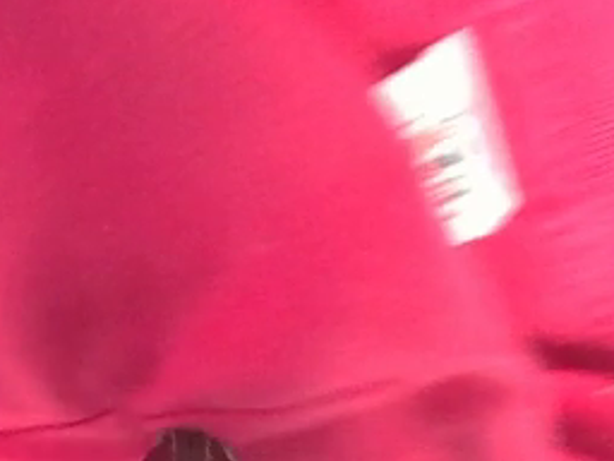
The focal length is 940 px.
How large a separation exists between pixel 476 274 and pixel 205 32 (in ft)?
0.172

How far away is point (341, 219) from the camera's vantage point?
131 millimetres

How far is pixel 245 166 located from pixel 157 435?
0.162ft

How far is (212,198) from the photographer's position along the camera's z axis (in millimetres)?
130

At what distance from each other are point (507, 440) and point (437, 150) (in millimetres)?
50

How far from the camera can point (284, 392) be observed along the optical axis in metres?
0.143

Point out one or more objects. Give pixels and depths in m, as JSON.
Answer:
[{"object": "small white label", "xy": [452, 135], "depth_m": 0.133}]

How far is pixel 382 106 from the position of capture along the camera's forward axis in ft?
0.420

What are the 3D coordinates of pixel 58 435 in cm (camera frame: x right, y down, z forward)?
(-4.1, 3.4, 14.8)

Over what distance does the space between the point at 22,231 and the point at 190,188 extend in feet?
0.082

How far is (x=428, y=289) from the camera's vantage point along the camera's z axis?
0.448 ft

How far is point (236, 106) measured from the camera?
12.4 cm

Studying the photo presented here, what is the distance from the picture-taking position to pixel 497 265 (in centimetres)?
14.4

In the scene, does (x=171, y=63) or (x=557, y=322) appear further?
(x=557, y=322)

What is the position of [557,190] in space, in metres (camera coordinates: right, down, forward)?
(0.035, -0.005, 0.140)

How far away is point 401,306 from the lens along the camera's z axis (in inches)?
5.38

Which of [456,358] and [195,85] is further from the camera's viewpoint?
[456,358]
